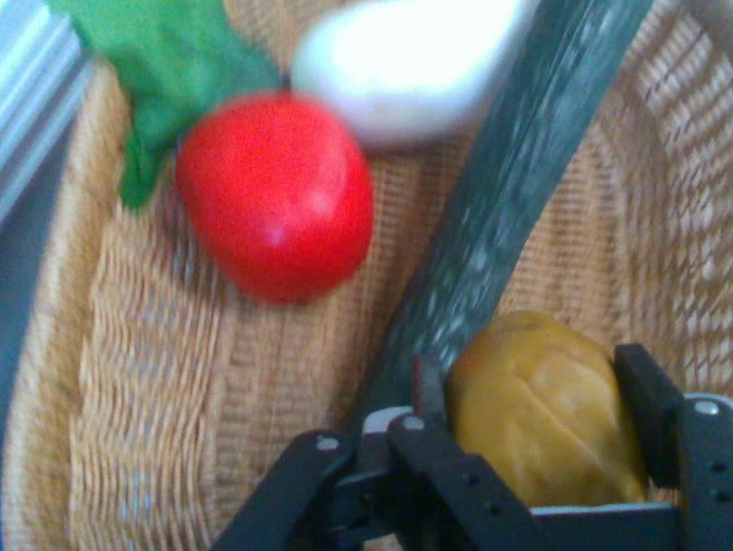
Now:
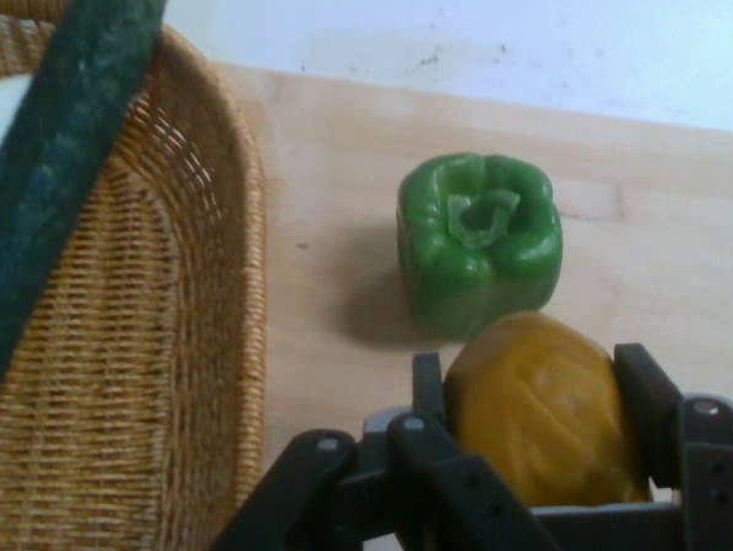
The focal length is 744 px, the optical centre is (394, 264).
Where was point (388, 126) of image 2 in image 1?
out of view
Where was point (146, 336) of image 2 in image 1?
[602, 272]
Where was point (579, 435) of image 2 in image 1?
moved
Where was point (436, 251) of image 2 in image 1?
out of view
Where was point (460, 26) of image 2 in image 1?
out of view
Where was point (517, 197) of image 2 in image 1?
out of view
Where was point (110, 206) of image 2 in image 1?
hidden
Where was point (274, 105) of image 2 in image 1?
hidden
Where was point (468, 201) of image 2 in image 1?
out of view
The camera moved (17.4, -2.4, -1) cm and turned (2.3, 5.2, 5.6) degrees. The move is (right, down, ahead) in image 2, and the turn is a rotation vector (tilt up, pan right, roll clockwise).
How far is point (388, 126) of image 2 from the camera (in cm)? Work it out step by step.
Match in image 1: out of view, so can't triangulate
Depth by eye ≈ 41.2 cm
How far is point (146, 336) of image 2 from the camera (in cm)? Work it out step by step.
Match in image 1: (602, 272)
Lens distortion: small
Without the rotation = (602, 272) rotated by (-2.3, -5.2, -5.6) degrees = (532, 285)
Parallax in x = 532 - 146 = 386 px
Pixels from centre = 532 - 394 = 138 px
Depth = (focal length * move right - pixels from centre * move ahead) / parallax = (744 * 17.4 - 138 * (-1)) / 386 = (12945.6 - (-138)) / 386 = 13083.6 / 386 = 33.9 cm
